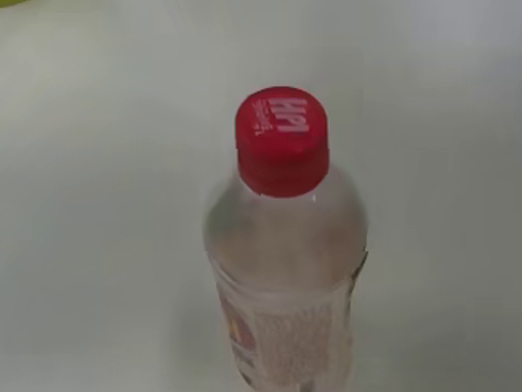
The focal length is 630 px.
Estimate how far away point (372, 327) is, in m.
0.40
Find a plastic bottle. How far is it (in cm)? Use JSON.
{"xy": [289, 248], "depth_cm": 22.9}
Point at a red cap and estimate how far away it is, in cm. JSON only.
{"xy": [277, 143], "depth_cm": 19.6}
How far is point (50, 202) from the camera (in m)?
0.44
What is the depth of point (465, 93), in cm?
50.4
